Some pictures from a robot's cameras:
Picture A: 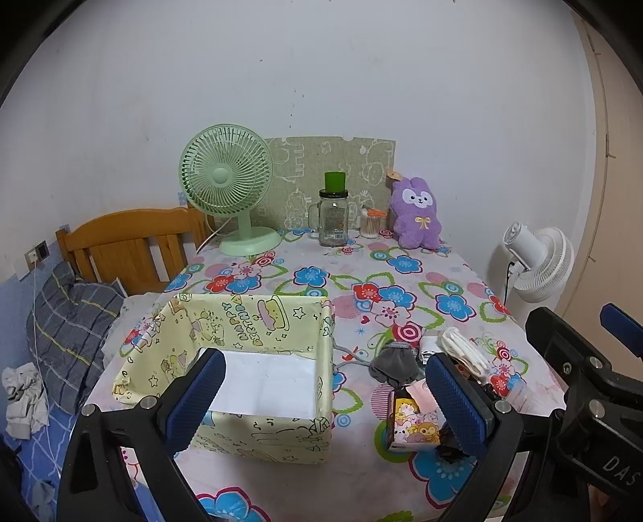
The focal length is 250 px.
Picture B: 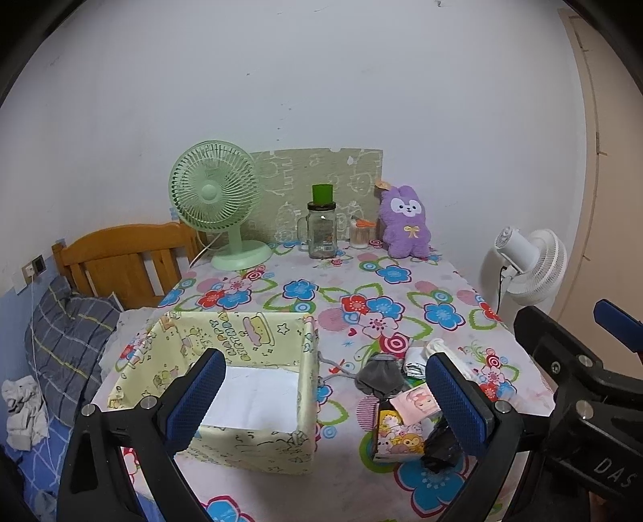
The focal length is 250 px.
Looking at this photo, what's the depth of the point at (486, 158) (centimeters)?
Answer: 63.2 cm
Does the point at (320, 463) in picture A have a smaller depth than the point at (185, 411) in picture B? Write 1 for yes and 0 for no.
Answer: 0
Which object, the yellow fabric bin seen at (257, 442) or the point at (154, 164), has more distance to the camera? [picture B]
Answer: the point at (154, 164)
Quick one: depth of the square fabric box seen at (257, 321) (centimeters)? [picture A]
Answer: 28.3 cm
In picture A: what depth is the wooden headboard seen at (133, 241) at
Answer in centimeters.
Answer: 71.5 cm
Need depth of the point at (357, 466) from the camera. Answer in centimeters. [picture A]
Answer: 19.0 cm
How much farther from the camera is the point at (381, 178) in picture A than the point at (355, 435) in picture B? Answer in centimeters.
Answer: 44.3 cm
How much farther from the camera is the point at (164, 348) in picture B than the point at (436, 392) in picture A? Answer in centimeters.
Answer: 16.0 cm
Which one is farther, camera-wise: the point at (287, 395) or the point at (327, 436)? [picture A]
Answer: the point at (287, 395)
